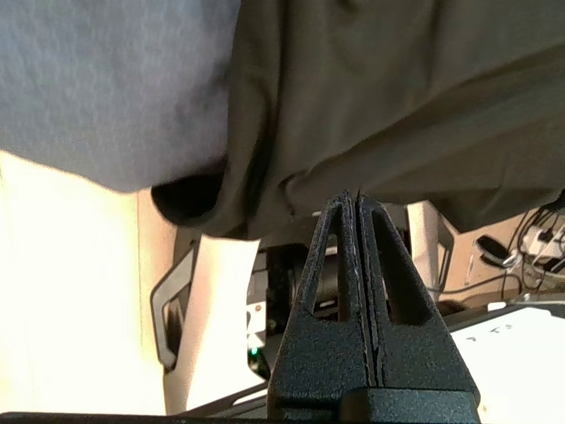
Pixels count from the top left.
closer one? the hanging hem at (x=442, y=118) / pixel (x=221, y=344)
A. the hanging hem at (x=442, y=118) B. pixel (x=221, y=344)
A. the hanging hem at (x=442, y=118)
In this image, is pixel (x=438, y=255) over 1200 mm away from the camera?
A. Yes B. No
B. No
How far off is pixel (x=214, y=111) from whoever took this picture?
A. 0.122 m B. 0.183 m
B. 0.183 m
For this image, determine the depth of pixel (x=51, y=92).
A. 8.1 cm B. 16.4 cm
B. 16.4 cm
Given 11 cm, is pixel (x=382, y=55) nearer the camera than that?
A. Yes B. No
B. No
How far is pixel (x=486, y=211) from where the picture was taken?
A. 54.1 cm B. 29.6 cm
B. 29.6 cm
